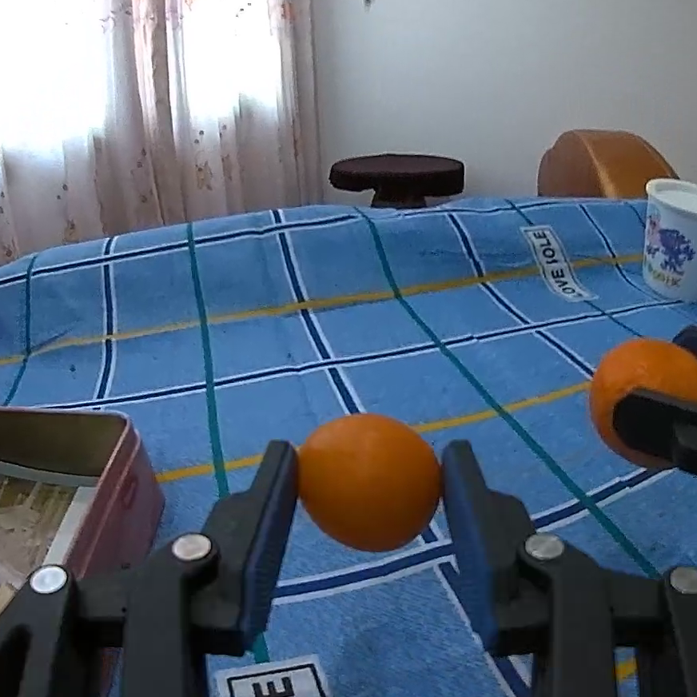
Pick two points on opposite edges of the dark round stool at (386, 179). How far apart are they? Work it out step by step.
Actual size: about 59.4 cm
Edges: (328, 178), (464, 182)
Apparent size = sqrt((464 - 328)^2 + (182 - 178)^2) = 136 px
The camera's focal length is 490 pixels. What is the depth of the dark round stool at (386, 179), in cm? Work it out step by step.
Distance from the camera = focal length * actual size / apparent size = 490 * 59.4 / 136 = 214.0 cm
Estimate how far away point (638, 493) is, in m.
0.20
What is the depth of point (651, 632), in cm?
6.1
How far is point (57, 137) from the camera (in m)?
0.98
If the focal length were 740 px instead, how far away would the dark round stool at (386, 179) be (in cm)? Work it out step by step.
Distance from the camera = focal length * actual size / apparent size = 740 * 59.4 / 136 = 323.2 cm
